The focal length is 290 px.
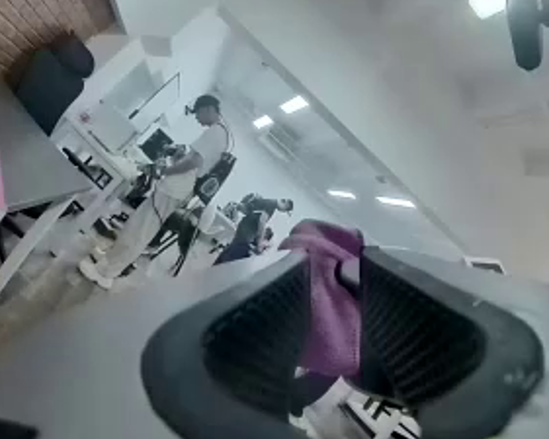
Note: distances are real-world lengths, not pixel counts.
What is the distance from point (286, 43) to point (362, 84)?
787 mm

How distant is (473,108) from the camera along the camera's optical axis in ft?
8.886

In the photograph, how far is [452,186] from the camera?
2818mm

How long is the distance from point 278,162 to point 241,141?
862 millimetres

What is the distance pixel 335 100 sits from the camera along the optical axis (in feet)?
7.492

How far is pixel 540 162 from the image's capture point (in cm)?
295.2

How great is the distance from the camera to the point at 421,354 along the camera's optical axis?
0.275 ft

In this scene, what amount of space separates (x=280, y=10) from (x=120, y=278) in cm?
261.8

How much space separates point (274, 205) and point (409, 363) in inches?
200.60

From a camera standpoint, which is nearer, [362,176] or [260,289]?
[260,289]

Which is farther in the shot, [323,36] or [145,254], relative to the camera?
[145,254]

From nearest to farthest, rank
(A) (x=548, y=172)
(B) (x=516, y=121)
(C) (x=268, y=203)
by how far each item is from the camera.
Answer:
(B) (x=516, y=121), (A) (x=548, y=172), (C) (x=268, y=203)

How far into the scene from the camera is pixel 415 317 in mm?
85

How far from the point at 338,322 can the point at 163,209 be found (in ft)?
7.327

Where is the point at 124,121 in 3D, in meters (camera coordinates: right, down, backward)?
(-1.125, -0.639, -2.031)

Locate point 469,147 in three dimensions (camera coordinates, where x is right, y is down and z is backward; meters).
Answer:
(2.175, -0.676, -2.808)

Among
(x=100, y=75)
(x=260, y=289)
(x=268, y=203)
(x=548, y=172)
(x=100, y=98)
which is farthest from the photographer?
(x=268, y=203)

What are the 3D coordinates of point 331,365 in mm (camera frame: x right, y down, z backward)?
(37, 107, -217)

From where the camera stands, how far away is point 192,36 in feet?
6.680

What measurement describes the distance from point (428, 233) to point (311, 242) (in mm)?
5187

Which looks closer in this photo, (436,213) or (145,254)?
(436,213)

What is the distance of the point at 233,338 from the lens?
3.30 inches

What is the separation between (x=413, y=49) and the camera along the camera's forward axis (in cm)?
241.6
